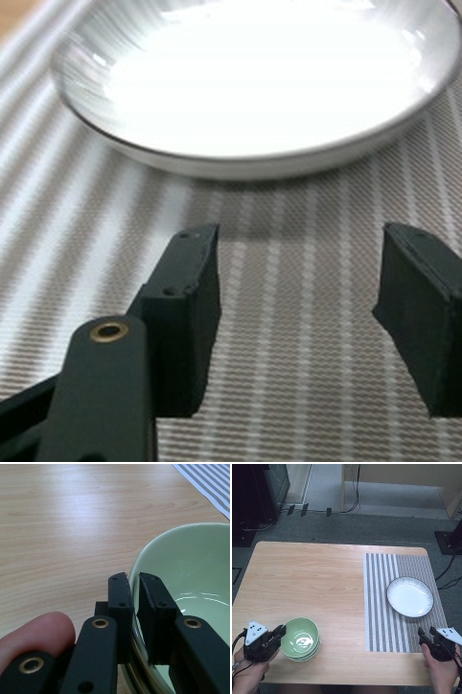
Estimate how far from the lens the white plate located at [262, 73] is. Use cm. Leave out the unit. 22.6
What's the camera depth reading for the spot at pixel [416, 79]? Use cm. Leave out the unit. 18.8
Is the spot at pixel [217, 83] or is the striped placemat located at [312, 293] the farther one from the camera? spot at pixel [217, 83]
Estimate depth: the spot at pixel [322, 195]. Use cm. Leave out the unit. 17.1
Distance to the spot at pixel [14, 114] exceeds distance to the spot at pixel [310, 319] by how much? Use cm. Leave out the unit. 9.7
